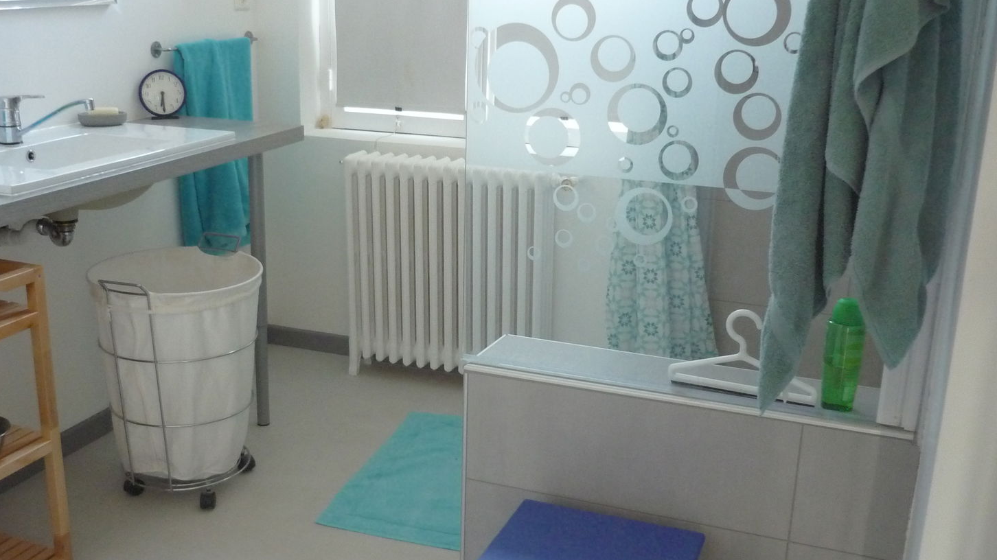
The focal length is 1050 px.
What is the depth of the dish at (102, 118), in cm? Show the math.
Opposite edges: (77, 117), (127, 117)
Physical span ≈ 13.8 cm
Span in the image = 127 - 77 = 50 px
Depth = focal length × physical span / span in the image = 1050 × 13.8 / 50 = 289.8 cm
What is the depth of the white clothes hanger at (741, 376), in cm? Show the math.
Opposite edges: (668, 367), (818, 394)
Physical span ≈ 25.9 cm
Span in the image = √((818 - 668)² + (394 - 367)²) = 152 px
Depth = focal length × physical span / span in the image = 1050 × 25.9 / 152 = 178.9 cm
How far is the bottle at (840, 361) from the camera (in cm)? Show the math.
Opposite edges: (849, 297), (837, 411)
Physical span ≈ 19.0 cm
Span in the image = √((849 - 837)² + (411 - 297)²) = 115 px
Depth = focal length × physical span / span in the image = 1050 × 19.0 / 115 = 173.5 cm
